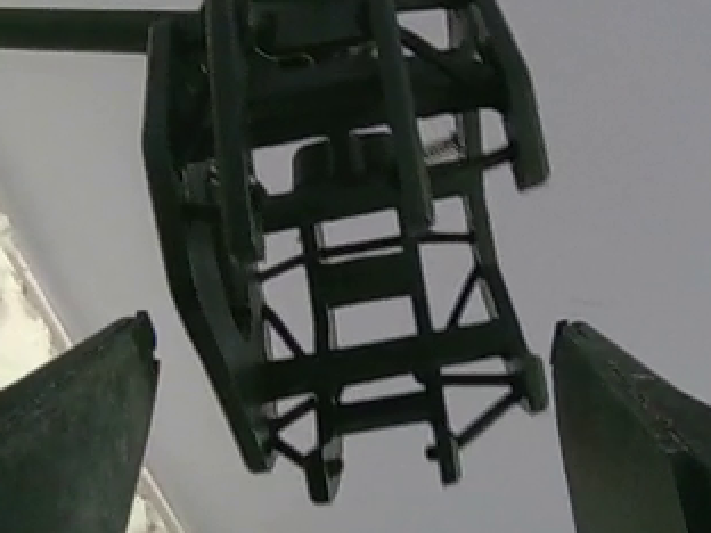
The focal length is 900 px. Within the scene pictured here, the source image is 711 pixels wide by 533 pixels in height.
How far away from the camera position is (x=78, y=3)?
0.396 m

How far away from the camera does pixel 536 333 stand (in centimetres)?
47.7

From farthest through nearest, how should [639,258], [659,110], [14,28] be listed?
[639,258] > [659,110] > [14,28]

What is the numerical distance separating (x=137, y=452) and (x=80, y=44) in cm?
12.7

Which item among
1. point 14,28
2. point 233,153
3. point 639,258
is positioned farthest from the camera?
point 639,258

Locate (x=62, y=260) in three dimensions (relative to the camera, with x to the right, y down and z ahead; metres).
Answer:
(-0.176, -0.004, 0.544)

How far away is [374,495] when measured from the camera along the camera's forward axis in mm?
657

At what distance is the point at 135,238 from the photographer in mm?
509

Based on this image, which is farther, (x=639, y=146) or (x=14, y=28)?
(x=639, y=146)

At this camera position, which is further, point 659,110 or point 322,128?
point 659,110

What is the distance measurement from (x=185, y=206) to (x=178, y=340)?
0.456 meters

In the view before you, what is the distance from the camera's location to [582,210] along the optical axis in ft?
1.324

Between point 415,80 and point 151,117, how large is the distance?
0.038 meters

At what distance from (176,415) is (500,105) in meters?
0.554

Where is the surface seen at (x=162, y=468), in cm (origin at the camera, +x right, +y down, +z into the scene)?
(-15.1, 15.8, 71.4)

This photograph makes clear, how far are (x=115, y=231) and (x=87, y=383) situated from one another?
40.3 centimetres

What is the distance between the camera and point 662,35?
0.329 meters

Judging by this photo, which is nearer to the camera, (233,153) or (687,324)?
(233,153)

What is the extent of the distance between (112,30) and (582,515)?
0.165 metres

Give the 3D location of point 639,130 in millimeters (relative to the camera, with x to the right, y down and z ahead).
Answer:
(118, -56, 363)

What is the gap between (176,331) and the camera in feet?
1.859

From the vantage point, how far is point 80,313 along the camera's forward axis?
57.8 centimetres

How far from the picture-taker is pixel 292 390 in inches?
6.72
